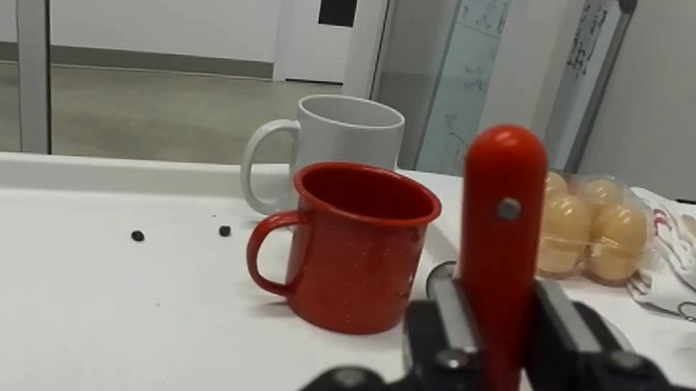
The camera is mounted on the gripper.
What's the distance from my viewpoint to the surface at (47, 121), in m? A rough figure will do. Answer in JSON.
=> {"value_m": 1.8}
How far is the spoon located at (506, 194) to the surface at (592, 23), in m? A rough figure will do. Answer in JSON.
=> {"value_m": 1.3}
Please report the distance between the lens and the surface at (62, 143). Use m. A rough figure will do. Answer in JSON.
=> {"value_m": 2.3}
